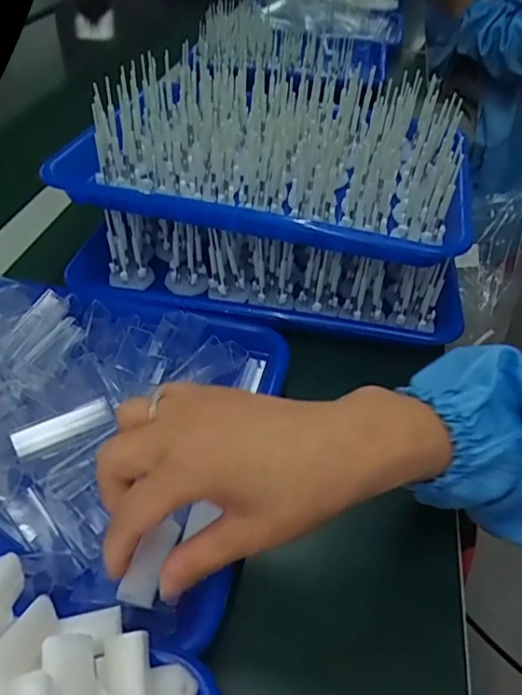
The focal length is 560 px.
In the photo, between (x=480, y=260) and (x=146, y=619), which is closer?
(x=146, y=619)

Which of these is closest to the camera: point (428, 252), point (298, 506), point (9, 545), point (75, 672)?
point (75, 672)

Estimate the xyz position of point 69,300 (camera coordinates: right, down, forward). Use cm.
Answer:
(-14.9, -3.7, 43.2)

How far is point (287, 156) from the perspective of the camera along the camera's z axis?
18.80 inches

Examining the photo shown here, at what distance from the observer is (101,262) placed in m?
0.489

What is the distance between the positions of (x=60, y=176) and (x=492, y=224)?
108.7cm

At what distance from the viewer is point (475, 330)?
1.286 meters

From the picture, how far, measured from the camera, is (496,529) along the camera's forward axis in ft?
1.055

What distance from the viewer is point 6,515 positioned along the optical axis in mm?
309

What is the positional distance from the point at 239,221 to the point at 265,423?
20.0cm

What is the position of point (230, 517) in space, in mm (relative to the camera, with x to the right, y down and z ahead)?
(-13, 74, 243)

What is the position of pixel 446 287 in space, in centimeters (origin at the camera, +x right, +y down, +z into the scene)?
(14.7, -4.8, 44.0)

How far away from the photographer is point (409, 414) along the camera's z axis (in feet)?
0.862

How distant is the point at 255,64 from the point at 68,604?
88.3 cm

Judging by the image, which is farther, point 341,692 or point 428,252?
point 428,252

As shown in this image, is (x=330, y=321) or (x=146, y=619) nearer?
(x=146, y=619)

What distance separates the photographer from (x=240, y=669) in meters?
0.289

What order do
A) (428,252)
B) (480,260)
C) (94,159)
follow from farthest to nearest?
(480,260) > (94,159) > (428,252)

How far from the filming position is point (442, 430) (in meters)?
0.254

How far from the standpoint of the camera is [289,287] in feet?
1.566

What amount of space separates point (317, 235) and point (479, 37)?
960 mm

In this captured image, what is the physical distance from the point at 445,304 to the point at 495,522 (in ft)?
0.617

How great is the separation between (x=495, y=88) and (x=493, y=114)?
0.225 ft
